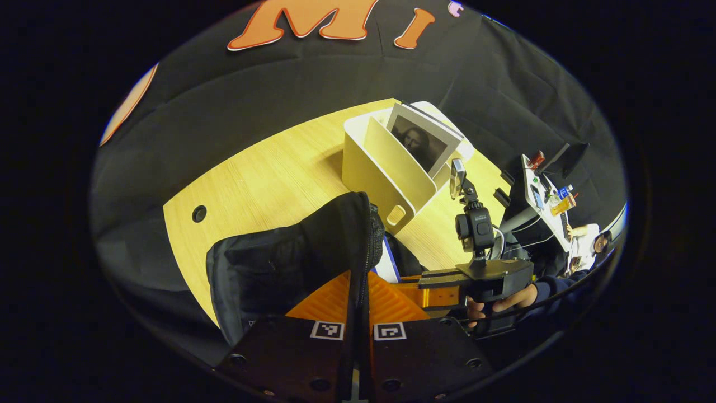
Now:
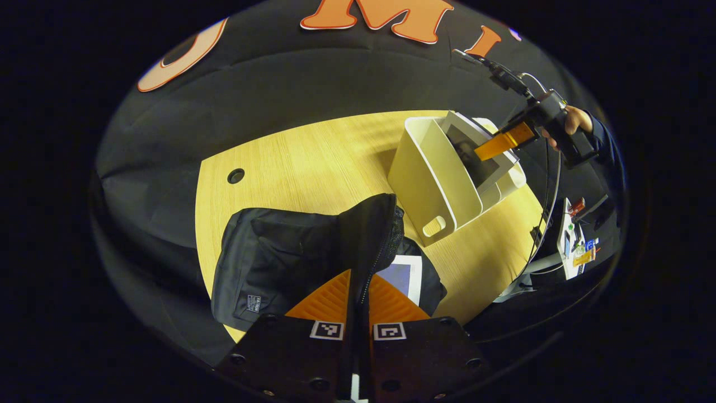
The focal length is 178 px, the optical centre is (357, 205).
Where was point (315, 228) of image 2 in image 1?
[282, 242]
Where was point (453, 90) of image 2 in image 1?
[387, 80]
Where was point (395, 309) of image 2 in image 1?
on the gripper
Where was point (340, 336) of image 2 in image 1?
on the gripper
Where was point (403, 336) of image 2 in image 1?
on the gripper
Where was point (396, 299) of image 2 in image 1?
on the gripper
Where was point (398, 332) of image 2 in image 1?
on the gripper
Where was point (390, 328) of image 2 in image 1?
on the gripper
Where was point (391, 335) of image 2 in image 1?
on the gripper
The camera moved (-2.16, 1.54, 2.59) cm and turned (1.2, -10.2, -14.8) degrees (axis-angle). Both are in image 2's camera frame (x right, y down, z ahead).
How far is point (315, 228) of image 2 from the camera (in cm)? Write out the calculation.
Same point in image 1: (282, 242)
Lens distortion: too large to triangulate
Depth: about 31.0 cm
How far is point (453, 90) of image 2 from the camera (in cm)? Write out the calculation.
Same point in image 1: (387, 80)
Lens distortion: too large to triangulate
Depth: about 48.3 cm
